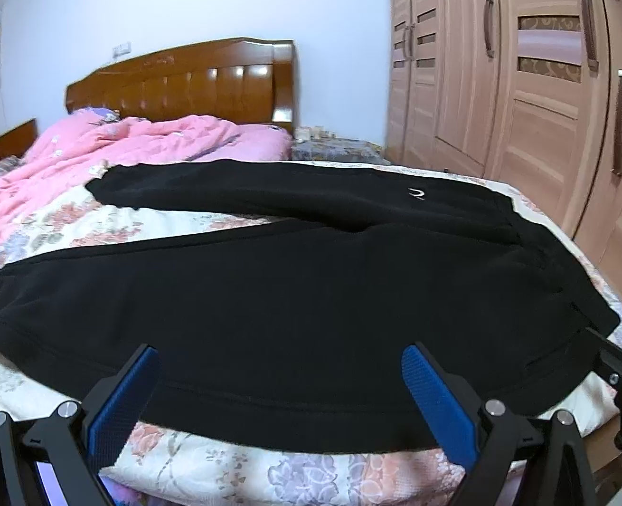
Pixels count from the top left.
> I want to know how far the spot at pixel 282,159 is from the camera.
130.7 centimetres.
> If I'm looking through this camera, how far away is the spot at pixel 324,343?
22.6 centimetres.
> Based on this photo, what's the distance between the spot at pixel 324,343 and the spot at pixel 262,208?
23.0 centimetres.
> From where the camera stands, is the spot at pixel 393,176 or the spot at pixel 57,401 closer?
The spot at pixel 57,401.
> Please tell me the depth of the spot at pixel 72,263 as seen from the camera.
29.2 centimetres.
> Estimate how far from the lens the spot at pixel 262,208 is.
39.7 centimetres.
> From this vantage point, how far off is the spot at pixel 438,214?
38.1 centimetres.
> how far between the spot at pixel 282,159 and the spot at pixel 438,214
104.5 centimetres.
